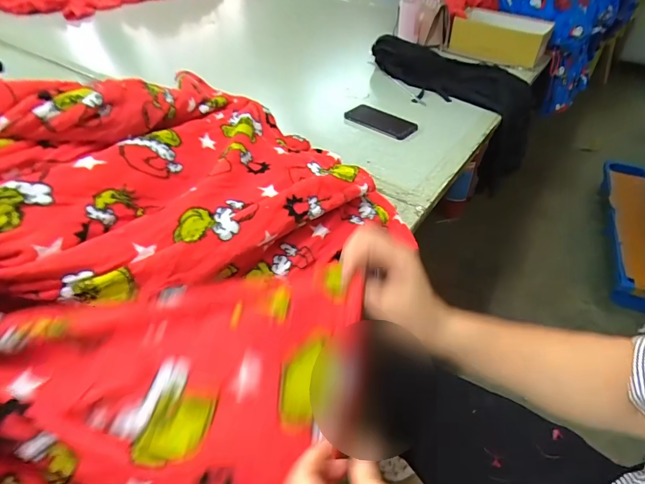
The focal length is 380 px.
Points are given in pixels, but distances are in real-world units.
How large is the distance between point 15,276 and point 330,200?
30.9 cm

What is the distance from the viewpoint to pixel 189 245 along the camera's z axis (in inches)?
15.39

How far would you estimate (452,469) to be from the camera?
439 mm

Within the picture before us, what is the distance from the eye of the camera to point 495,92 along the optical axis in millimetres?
946

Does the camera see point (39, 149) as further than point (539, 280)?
No

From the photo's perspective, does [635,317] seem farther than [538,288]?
No

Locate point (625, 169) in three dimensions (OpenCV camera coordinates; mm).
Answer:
(1667, -398, 1909)

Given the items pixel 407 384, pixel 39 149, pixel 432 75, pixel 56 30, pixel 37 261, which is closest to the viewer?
pixel 37 261

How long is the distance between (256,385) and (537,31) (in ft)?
5.70

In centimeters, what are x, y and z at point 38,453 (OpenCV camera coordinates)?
(-19.5, 14.6, 28.7)

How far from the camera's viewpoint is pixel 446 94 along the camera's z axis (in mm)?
995

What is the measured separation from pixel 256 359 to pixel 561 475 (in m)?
0.37

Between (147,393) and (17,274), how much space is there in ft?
0.54

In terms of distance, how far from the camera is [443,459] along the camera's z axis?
446mm

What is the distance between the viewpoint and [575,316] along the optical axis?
1.53 meters

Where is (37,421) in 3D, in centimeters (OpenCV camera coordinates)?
(-19.5, 12.4, 28.7)

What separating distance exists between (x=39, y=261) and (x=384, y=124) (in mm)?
684

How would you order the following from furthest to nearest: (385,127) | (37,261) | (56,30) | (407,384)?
(56,30) > (385,127) > (407,384) > (37,261)

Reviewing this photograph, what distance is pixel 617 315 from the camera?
142.5cm

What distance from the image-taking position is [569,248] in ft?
5.86

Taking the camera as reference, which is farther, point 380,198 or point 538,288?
point 538,288

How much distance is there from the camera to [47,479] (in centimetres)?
29.6

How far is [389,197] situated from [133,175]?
0.40m
